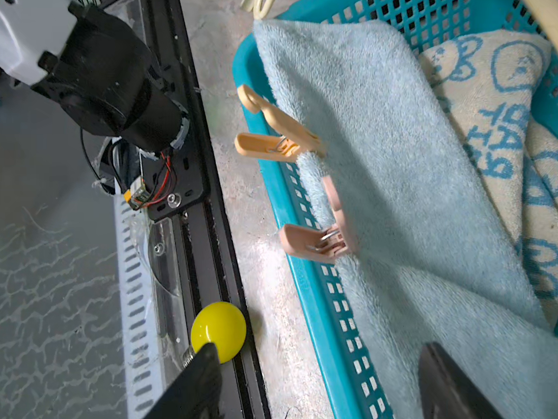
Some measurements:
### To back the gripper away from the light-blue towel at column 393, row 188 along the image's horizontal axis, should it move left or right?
Left

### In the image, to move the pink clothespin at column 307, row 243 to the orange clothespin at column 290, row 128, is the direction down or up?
Up

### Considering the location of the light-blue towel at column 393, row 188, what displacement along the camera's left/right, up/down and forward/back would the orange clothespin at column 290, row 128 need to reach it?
Right 6.9 cm; down 3.2 cm; forward 5.8 cm

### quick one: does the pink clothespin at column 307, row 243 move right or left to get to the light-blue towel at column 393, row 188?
Right

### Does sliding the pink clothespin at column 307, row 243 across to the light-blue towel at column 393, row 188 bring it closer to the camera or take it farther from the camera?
Farther

